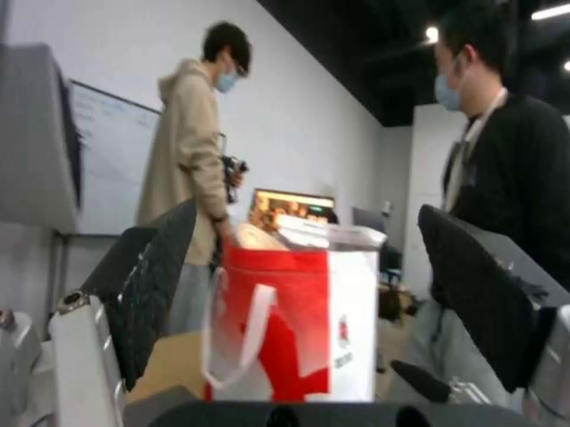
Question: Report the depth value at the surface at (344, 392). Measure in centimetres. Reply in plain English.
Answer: 49.3 cm or so.

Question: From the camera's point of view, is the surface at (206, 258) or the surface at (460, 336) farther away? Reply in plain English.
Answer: The surface at (206, 258) is further away.

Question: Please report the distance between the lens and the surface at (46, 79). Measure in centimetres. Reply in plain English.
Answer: Around 127.4 cm.

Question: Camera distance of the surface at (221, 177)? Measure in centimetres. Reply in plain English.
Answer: Looks like 136.0 cm.

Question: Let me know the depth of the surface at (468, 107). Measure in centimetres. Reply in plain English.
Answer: Depth: 110.2 cm.

